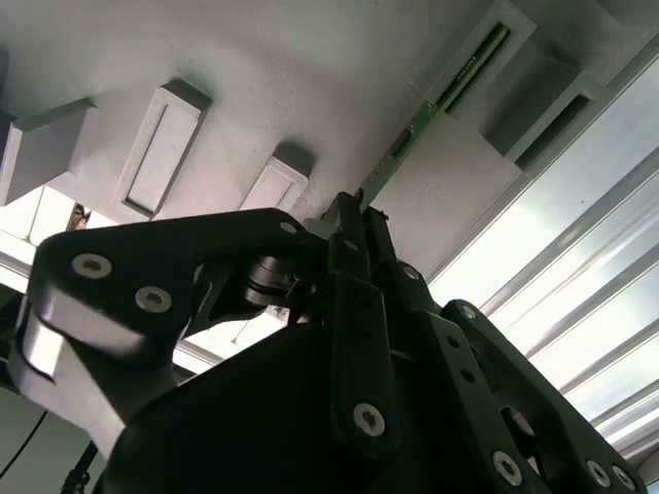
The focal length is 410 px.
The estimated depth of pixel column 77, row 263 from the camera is 7.2 cm.
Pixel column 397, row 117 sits 16.0 cm from the camera.
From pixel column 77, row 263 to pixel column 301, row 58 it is 11.1 cm.
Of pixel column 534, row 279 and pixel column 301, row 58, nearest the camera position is pixel column 301, row 58.
